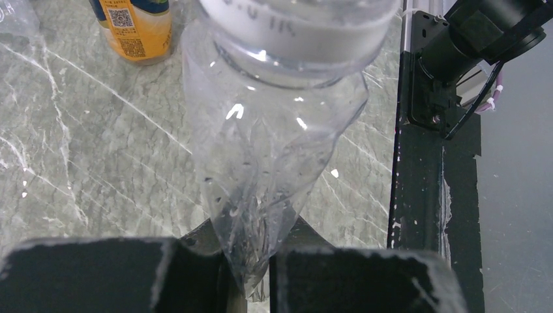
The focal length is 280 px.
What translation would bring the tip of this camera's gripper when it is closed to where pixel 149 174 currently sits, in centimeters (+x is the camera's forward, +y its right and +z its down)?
(13.2, -12.1, -0.1)

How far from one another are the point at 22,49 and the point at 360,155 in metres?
0.389

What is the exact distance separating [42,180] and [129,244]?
301 millimetres

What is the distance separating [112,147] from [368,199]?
0.922 feet

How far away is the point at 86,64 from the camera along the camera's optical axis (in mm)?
304

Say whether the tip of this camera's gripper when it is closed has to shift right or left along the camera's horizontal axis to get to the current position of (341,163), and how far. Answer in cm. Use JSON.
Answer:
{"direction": "right", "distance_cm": 8.3}

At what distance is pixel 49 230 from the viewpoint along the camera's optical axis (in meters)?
0.248

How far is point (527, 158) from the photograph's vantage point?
39.5cm

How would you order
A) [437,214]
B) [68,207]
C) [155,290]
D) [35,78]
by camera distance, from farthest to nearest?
1. [437,214]
2. [35,78]
3. [68,207]
4. [155,290]

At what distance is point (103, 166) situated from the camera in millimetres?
275

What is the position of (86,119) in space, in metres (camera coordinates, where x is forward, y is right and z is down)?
(0.285, -0.194, -0.040)

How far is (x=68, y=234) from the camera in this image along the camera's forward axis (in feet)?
0.821

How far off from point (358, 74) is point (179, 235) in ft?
0.974

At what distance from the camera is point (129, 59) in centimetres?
29.5

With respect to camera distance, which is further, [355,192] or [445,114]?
[445,114]

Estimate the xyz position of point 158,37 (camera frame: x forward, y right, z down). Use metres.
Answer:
(0.285, -0.119, -0.123)

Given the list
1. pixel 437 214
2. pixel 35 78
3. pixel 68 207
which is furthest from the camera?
pixel 437 214

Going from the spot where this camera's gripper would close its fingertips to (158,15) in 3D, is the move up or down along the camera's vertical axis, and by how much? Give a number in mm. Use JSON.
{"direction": "up", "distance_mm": 153}

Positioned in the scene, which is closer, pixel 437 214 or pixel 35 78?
pixel 35 78

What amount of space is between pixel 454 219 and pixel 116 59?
437 mm

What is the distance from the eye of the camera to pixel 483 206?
35.2 centimetres

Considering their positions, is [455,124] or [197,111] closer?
[197,111]

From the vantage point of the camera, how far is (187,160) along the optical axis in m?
0.294

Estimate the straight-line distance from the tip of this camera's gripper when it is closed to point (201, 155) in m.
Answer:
0.165

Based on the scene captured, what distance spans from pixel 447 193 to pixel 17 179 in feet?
1.508

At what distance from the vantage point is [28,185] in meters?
0.256

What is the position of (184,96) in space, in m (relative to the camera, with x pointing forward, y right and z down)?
(0.316, -0.102, -0.069)
